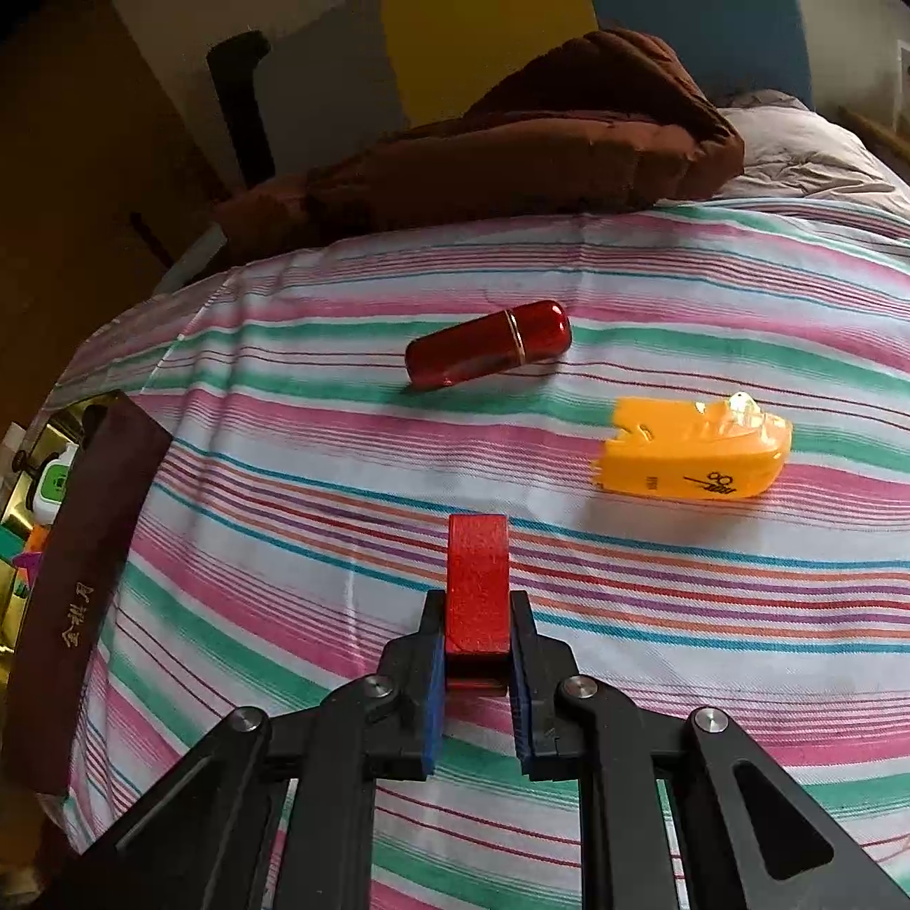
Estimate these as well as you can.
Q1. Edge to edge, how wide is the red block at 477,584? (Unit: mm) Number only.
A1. 16

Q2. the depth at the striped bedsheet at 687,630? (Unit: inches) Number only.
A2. 5

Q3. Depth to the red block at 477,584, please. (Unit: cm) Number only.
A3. 11

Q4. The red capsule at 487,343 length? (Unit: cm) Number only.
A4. 7

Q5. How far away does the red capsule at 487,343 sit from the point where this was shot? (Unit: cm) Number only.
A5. 17

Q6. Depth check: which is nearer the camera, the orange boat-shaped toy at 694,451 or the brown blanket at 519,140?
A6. orange boat-shaped toy

